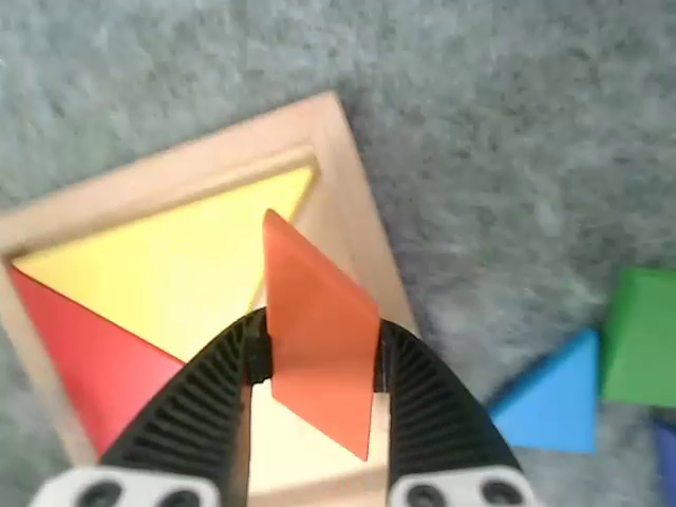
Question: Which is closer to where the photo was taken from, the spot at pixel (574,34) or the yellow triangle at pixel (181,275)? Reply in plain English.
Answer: I'd say the spot at pixel (574,34).

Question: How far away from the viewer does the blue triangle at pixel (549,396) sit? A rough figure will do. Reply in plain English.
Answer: Estimated at 127mm.

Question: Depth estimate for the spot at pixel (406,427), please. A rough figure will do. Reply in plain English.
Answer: Approximately 88mm.

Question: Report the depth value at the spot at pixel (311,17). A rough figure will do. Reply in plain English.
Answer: Its depth is about 124mm.

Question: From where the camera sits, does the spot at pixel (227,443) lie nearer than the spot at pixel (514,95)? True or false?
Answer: true

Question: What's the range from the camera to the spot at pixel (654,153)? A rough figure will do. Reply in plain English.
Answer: It's roughly 118mm from the lens.

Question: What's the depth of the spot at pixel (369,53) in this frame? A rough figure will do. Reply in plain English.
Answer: Maybe 124mm.

